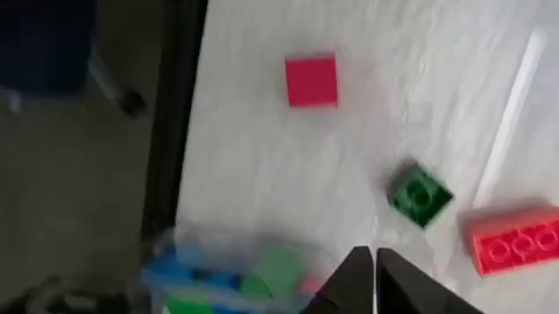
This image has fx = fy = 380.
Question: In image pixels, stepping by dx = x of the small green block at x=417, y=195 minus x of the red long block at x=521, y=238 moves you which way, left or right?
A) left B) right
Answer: A

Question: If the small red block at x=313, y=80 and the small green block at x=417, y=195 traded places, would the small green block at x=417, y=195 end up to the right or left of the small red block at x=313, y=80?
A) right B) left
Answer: B

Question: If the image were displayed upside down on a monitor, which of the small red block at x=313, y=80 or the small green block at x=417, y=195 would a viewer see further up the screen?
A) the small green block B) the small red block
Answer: A

